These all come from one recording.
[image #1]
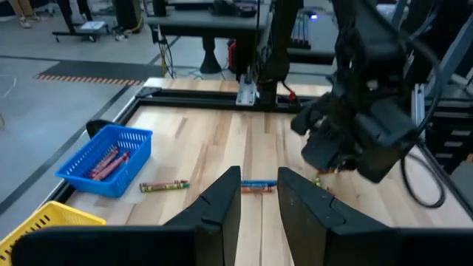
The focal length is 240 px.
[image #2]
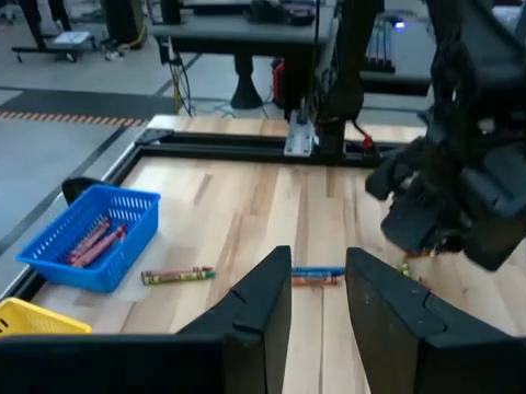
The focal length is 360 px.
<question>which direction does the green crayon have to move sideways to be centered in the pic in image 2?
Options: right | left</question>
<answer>right</answer>
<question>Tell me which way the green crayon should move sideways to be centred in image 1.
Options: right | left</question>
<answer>right</answer>
